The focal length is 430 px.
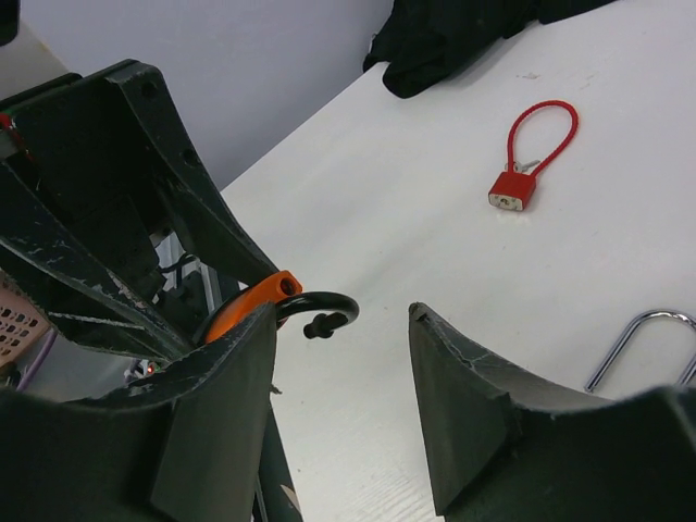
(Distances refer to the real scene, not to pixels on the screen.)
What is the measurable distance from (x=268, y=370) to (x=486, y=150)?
0.399 metres

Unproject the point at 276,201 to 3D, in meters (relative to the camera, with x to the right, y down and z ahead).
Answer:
(-0.102, -0.087, 0.611)

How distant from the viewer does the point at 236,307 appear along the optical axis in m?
0.186

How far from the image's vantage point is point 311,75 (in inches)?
28.12

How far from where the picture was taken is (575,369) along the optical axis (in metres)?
0.294

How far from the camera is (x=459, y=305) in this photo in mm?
369

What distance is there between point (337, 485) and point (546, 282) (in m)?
0.234

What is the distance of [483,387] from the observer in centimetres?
7.6

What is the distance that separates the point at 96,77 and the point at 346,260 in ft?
1.068

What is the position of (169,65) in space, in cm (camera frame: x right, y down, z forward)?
(-26.8, -29.5, 63.1)

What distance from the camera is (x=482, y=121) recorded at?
0.480m

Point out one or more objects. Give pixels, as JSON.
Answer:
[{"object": "red cable lock", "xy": [517, 185]}, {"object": "shackle", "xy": [321, 308]}]

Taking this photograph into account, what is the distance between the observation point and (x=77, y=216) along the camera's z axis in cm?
18.5

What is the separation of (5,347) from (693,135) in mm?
985

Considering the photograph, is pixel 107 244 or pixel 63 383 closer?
pixel 107 244

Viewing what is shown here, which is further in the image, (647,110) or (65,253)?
(647,110)

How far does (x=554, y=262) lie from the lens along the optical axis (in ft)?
1.130

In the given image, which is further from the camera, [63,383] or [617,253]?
[63,383]
